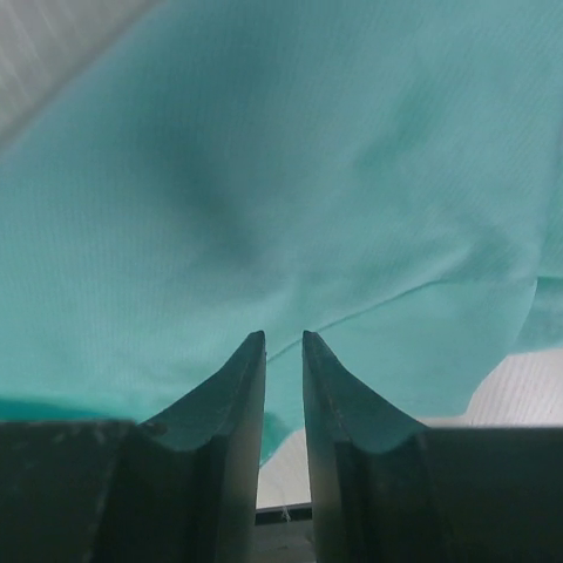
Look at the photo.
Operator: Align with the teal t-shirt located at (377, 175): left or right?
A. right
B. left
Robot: A
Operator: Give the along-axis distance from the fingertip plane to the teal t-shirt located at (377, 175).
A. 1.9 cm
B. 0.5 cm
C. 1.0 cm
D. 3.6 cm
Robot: D
